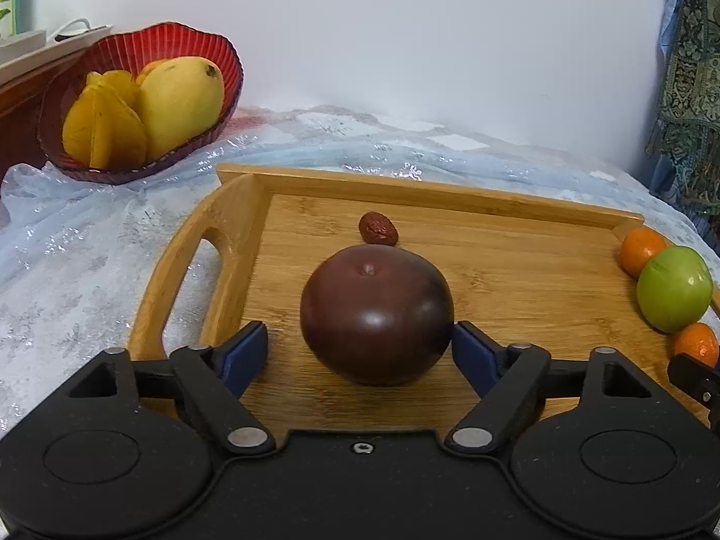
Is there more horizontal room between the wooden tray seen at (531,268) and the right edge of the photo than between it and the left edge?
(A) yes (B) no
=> B
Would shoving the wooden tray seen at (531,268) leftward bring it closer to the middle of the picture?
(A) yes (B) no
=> A
